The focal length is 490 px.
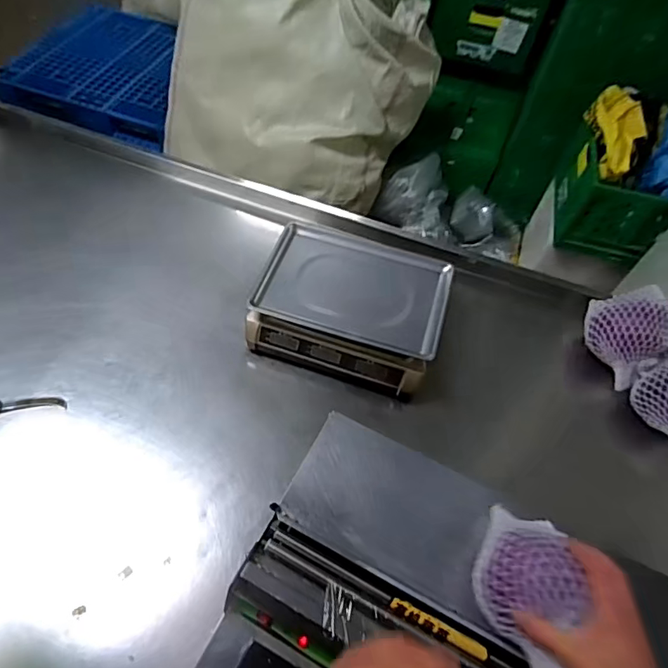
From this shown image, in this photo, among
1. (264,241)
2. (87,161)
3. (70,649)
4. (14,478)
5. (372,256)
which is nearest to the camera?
(70,649)

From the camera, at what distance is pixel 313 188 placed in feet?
5.310

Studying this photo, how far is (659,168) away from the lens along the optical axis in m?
1.486

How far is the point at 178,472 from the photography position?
0.776 meters

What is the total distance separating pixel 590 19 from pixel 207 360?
1.373m

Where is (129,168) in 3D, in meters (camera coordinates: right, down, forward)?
(-0.497, -0.392, 1.175)

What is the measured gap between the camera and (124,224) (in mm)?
1041

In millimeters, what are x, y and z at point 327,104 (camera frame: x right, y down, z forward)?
(-32, -672, 1550)

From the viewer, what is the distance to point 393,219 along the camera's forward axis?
1811 mm

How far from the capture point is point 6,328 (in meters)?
0.891

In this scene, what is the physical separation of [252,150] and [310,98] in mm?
233

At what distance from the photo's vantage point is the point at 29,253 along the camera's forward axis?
97.9 centimetres

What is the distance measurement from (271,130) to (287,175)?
144mm

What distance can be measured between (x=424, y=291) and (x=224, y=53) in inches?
43.60

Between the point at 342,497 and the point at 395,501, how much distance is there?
71 millimetres

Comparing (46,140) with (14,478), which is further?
(46,140)

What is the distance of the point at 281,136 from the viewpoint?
1.606 metres

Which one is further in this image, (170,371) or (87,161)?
(87,161)

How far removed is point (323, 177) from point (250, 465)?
1078 mm

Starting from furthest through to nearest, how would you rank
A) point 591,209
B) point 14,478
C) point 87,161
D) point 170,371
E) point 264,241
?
point 591,209 → point 87,161 → point 264,241 → point 170,371 → point 14,478

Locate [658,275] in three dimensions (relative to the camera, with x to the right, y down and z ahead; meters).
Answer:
(0.750, -0.129, 1.283)

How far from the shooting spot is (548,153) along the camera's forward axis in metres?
1.753
